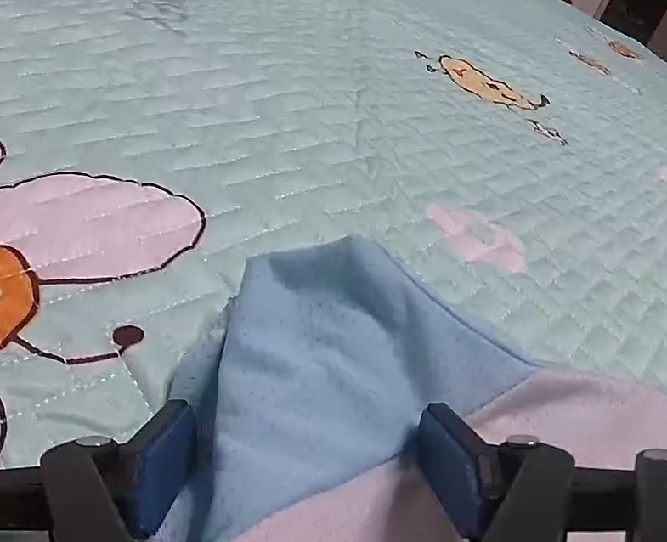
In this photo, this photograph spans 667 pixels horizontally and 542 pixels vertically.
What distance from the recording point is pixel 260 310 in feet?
0.529

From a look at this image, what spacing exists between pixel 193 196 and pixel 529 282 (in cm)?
14.7

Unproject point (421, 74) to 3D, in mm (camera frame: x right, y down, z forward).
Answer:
(64, -141, 439)

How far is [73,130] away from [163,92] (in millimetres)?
61

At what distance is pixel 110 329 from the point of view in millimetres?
162

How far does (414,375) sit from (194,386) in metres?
0.058

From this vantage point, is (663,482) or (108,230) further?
(108,230)

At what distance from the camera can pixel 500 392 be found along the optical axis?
0.171 meters

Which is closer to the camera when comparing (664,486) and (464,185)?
(664,486)

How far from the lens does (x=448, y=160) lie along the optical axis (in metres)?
0.336

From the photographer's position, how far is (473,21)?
64.2cm

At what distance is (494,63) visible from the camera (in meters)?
0.539

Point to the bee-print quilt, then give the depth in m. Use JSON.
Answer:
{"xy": [316, 44], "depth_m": 0.396}

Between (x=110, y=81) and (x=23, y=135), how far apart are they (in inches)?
2.53

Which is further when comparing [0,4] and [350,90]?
[350,90]

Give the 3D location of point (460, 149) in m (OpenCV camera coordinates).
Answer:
(0.073, -0.069, 0.354)

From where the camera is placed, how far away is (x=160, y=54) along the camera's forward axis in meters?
0.302

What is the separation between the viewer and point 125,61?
0.283 meters
